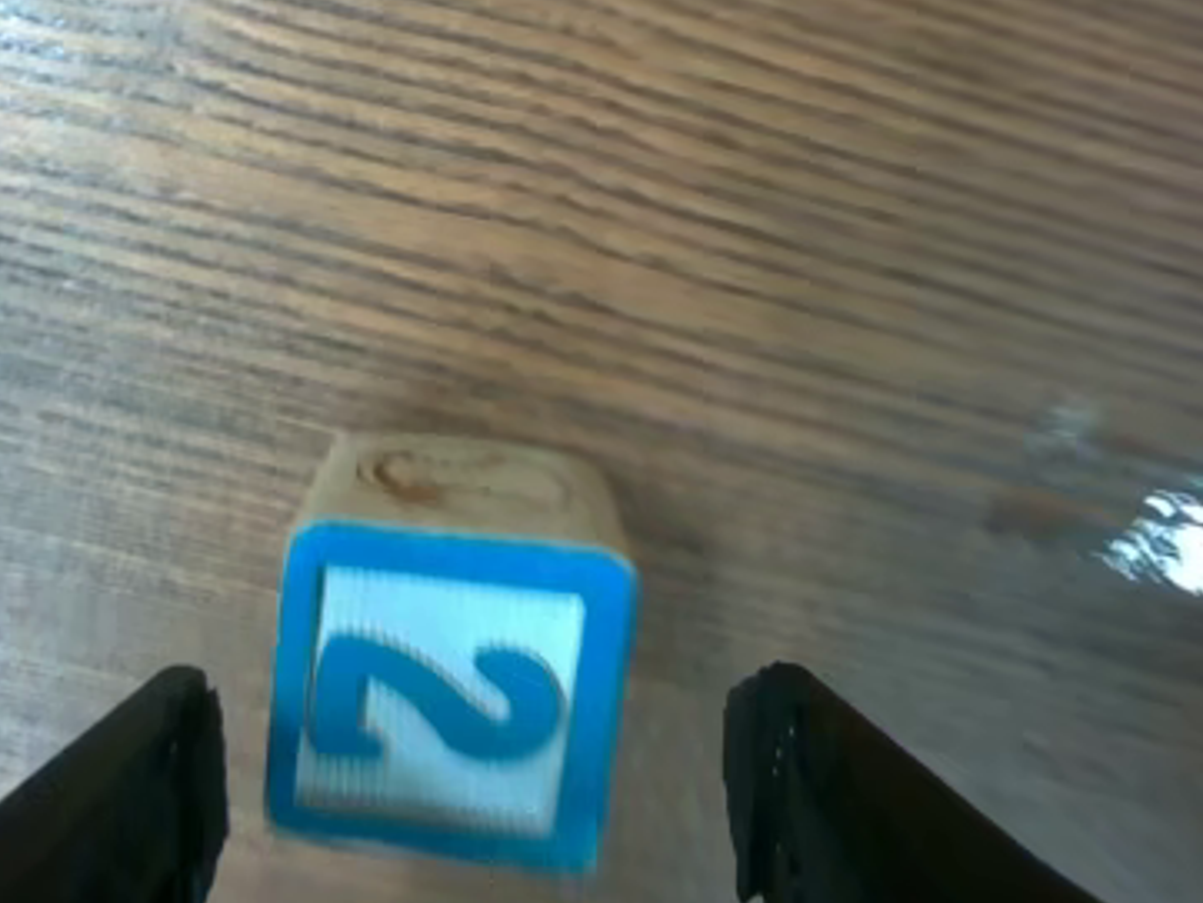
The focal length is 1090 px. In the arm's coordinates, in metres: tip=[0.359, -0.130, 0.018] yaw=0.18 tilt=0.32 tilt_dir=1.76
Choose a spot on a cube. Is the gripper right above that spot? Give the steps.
Cube: pixel (458, 571)
Where the gripper would land: (482, 725)
Offset right in the image ≈ -0.002 m
Offset up in the image ≈ 0.016 m
Image right, in the arm's axes = (cos(yaw), sin(yaw)) = (cos(0.18), sin(0.18)) = (0.984, 0.179)
Image up, in the arm's axes = (-sin(yaw), cos(yaw)) = (-0.179, 0.984)
Move = offset right · image right + offset up · image up = -0.002 · (0.984, 0.179) + 0.016 · (-0.179, 0.984) = (-0.005, 0.015) m
Target = tip + move = (0.359, -0.130) + (-0.005, 0.015) = (0.354, -0.115) m
Distance to move = √((-0.005)² + 0.015²) = 0.016 m
Lined up (within 0.02 m)? 0.016 < 0.02, so yes
